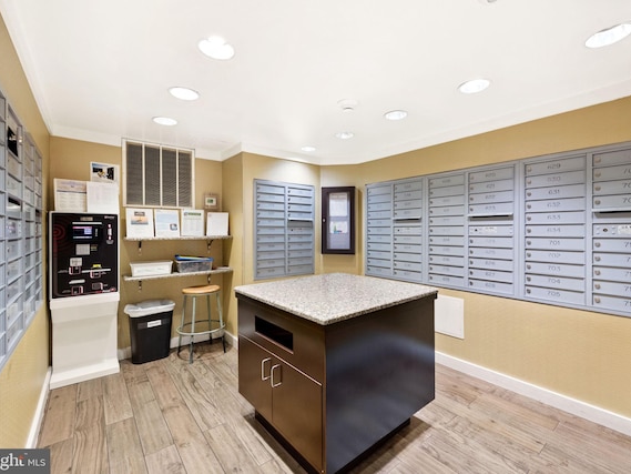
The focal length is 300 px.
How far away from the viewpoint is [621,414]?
6.44 ft

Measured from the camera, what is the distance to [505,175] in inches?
99.8

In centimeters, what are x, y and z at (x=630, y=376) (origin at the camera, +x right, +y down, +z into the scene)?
(215, 95, 193)

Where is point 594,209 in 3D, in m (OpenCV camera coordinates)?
(2.01, -0.20, 2.04)

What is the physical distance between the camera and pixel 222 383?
8.95 feet

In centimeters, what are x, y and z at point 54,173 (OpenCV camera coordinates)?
(-251, -61, 299)

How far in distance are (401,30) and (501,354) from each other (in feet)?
8.71

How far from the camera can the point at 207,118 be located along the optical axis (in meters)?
2.72

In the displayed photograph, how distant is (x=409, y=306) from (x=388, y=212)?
1823mm

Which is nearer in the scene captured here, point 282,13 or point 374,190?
point 282,13

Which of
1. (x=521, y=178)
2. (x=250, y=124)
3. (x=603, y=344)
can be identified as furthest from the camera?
(x=250, y=124)

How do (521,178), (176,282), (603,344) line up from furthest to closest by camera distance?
(176,282), (521,178), (603,344)

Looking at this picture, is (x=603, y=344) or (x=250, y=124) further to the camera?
(x=250, y=124)

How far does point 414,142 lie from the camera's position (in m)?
3.26

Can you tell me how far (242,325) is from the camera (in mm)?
2151

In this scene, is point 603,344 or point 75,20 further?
point 603,344

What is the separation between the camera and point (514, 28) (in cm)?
145

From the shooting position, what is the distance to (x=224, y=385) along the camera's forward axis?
269 centimetres

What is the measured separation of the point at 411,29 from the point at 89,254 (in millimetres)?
3118

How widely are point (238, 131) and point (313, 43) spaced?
5.36 feet

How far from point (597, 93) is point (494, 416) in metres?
2.46

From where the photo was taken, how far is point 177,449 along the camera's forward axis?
6.31 ft

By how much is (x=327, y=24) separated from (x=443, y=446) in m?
2.55
